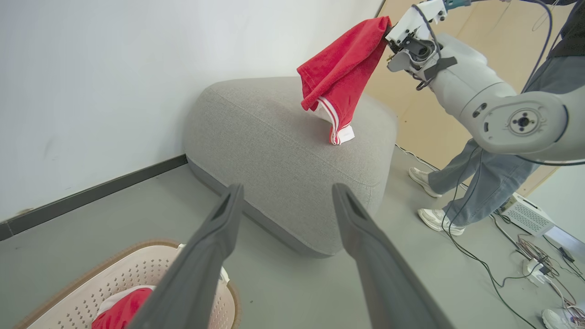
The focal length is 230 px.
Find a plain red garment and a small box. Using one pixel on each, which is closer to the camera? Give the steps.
Plain red garment: pixel (340, 73), depth ≈ 42.8 cm
Small box: pixel (525, 214), depth ≈ 136.9 cm
Comparison: 42.8 < 136.9
Closer to the camera: plain red garment
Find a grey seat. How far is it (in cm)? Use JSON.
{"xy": [283, 137], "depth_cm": 52.7}
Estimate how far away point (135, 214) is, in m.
0.552
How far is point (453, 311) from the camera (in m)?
0.684
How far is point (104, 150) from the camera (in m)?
0.521
